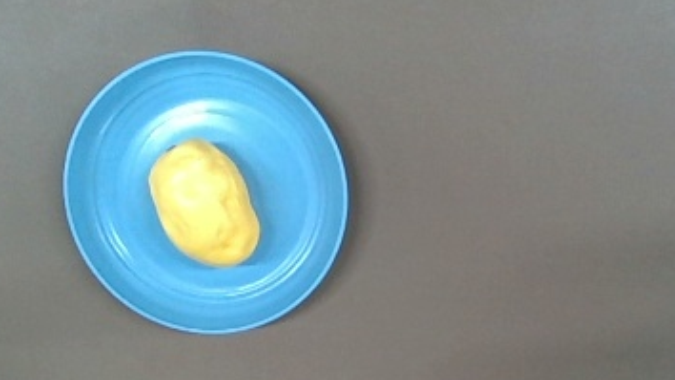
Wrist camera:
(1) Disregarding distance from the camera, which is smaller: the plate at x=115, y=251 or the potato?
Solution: potato
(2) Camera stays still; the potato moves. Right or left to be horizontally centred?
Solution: right
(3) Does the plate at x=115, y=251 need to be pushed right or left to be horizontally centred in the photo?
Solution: right
